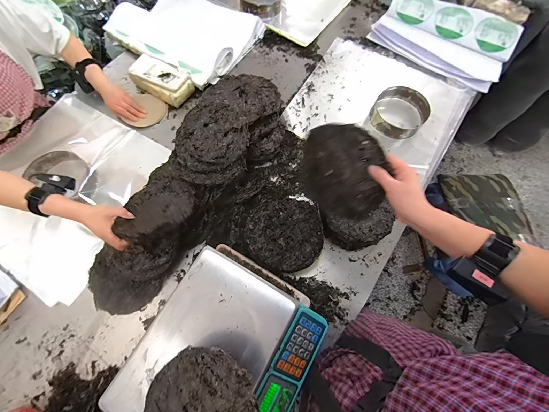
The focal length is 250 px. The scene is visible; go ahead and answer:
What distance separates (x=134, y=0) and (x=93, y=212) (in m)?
1.53

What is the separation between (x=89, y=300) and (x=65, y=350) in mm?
118

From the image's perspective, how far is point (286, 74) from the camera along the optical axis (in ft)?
3.02

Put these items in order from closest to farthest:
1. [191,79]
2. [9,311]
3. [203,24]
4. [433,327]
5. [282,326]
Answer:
[282,326] → [9,311] → [191,79] → [203,24] → [433,327]

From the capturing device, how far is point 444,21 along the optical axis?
0.96 m

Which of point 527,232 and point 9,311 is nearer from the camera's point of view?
point 9,311

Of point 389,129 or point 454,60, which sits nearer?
point 389,129

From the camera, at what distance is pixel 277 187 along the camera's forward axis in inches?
29.81

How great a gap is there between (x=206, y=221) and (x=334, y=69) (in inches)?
28.93

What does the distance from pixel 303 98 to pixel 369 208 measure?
1.835ft

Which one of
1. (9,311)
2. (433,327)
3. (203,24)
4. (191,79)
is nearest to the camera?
(9,311)

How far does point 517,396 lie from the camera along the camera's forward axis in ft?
0.64

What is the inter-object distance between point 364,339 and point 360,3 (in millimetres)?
1298

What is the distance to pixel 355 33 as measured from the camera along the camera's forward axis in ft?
3.28

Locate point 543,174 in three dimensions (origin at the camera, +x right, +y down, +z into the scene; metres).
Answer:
(1.814, -0.210, 1.658)

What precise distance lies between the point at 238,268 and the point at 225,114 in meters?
0.41

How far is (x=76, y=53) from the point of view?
2.624ft

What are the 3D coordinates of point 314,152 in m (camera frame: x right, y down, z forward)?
(0.084, -0.114, 0.522)

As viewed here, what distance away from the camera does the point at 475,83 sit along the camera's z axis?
0.90m

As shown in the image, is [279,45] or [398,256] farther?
[398,256]

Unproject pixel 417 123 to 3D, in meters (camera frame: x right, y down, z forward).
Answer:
(0.512, -0.296, 0.880)

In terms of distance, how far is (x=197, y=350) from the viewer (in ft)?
1.22

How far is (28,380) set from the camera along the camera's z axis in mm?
579
